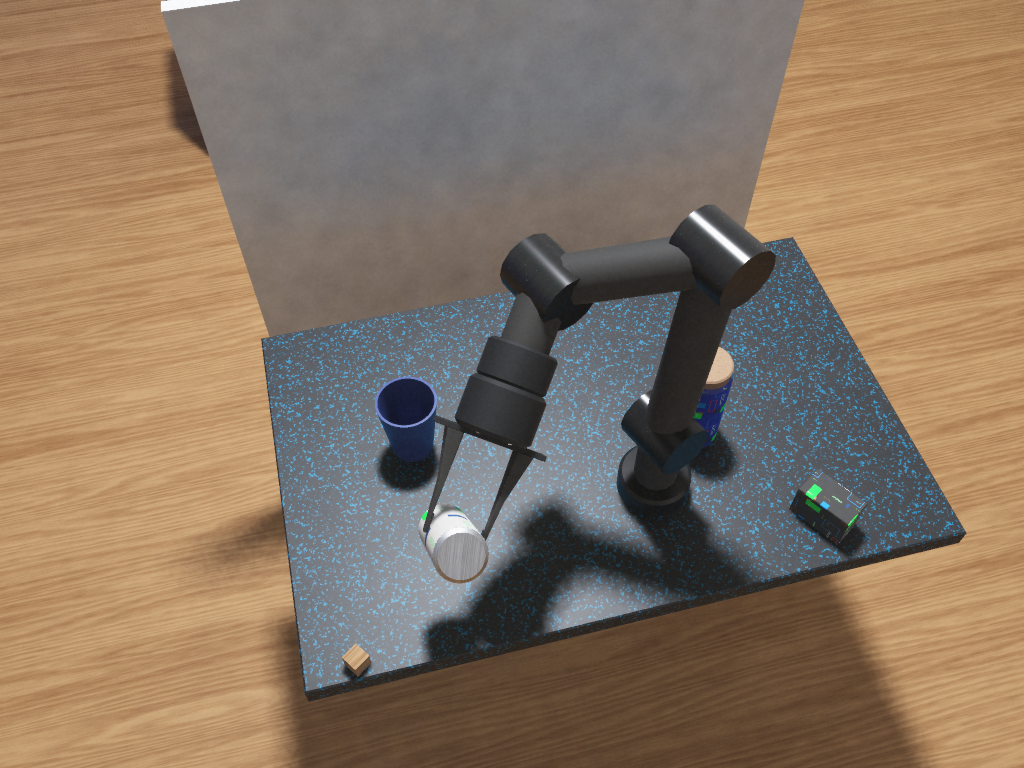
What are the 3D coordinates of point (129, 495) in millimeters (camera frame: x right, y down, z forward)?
(-787, 229, 1984)

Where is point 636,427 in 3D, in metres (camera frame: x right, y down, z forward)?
(0.141, 0.049, 1.092)

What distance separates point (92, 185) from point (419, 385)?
1.743m

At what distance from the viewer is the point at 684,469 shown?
1182 mm

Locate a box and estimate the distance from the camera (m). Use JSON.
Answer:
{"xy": [827, 506], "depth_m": 1.133}

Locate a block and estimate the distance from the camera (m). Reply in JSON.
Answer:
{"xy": [356, 660], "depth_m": 1.058}

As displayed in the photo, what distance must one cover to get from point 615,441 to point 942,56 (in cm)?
221.0

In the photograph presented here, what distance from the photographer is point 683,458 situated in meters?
1.097

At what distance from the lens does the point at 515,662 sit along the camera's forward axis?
1773 millimetres

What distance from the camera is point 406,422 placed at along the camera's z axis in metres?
1.247

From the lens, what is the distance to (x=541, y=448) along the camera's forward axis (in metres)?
1.243

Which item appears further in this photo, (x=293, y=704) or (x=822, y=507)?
(x=293, y=704)

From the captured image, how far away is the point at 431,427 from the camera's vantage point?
118.4 centimetres

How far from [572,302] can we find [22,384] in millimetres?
1668

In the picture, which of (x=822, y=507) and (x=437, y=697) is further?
(x=437, y=697)

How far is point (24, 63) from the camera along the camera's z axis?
9.327 feet

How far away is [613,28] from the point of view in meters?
1.273

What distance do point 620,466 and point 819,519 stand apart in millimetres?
244
